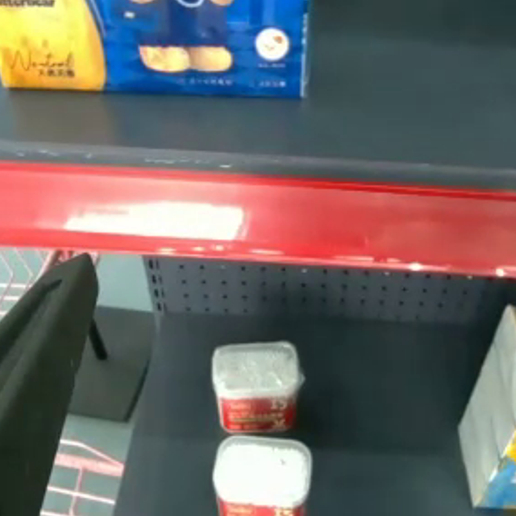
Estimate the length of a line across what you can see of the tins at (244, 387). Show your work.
Real size ~ 8.8 cm
Endpoints: (213, 387), (300, 387)
Size in the image = 300 - 213 = 87 px
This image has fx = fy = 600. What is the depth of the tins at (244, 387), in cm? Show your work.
Distance = focal length * real size / size in the image = 600 * 8.8 / 87 = 60.7 cm
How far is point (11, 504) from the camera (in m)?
0.084
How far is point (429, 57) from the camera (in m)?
0.348
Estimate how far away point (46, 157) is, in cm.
27.9
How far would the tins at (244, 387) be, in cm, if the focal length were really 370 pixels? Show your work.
Distance = focal length * real size / size in the image = 370 * 8.8 / 87 = 37.4 cm
